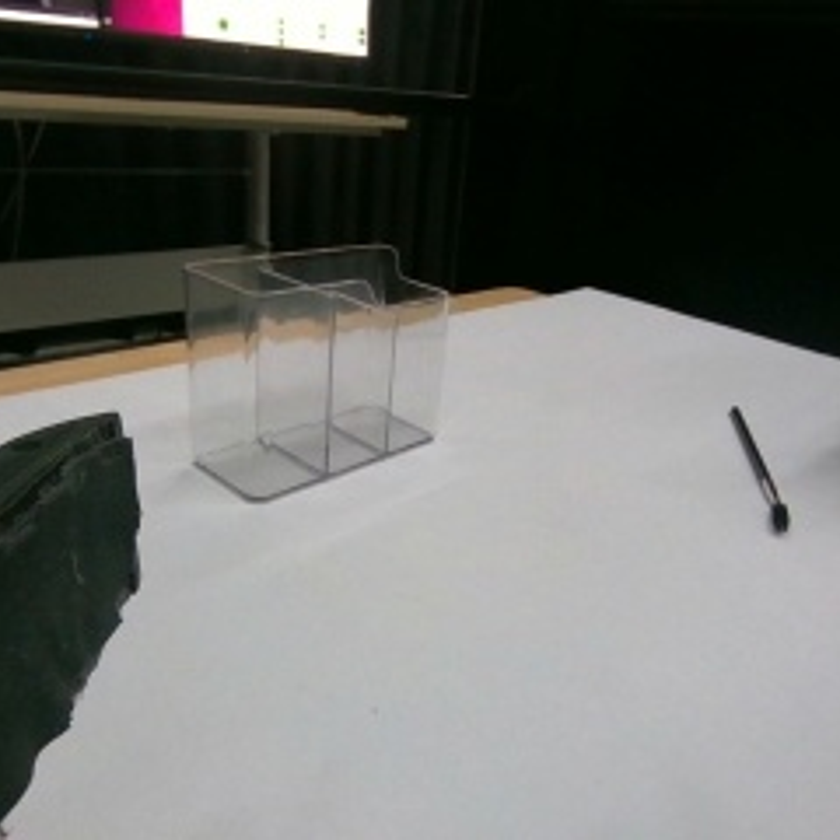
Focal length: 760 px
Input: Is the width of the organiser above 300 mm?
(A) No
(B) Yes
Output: (A)
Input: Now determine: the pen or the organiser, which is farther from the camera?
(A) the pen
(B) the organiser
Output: (A)
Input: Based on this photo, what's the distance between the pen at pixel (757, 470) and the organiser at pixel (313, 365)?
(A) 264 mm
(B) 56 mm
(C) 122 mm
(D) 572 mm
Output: (A)
